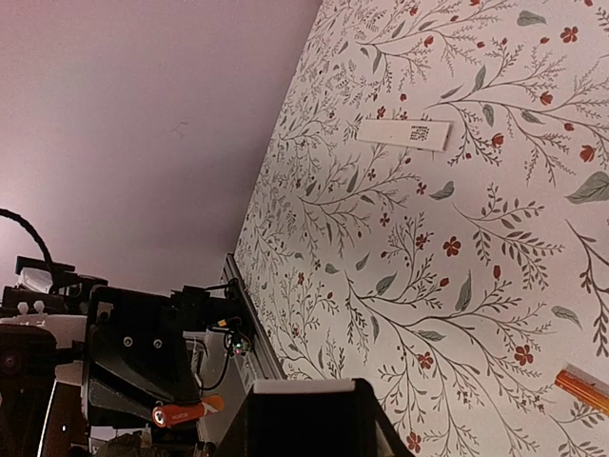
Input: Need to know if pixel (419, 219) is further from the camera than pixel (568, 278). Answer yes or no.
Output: yes
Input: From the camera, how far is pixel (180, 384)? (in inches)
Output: 6.0 inches
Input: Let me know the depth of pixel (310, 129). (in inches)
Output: 21.1 inches
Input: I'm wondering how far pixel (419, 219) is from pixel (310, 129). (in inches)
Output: 12.4 inches
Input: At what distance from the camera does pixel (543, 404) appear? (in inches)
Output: 5.7 inches
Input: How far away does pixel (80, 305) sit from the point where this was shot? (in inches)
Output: 10.1 inches
